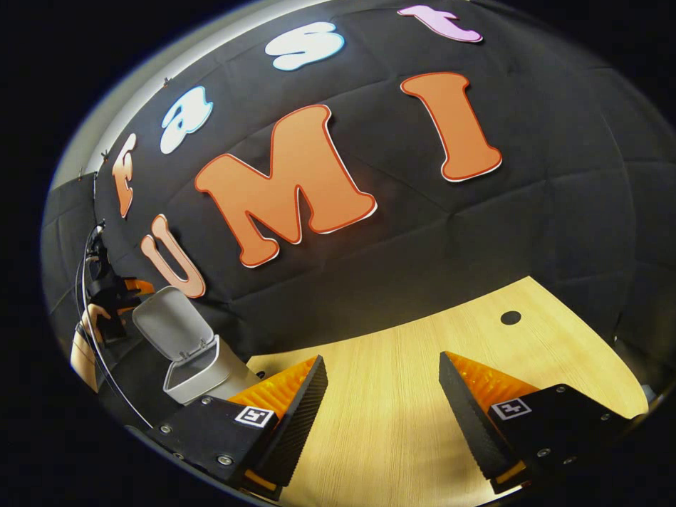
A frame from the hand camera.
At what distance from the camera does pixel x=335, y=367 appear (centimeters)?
61.9
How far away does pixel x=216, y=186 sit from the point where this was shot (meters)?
0.597
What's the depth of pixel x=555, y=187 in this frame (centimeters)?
45.1
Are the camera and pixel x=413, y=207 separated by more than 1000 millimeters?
no
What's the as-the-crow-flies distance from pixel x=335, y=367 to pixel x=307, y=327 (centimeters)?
19.2
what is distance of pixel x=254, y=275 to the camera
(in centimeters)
70.1
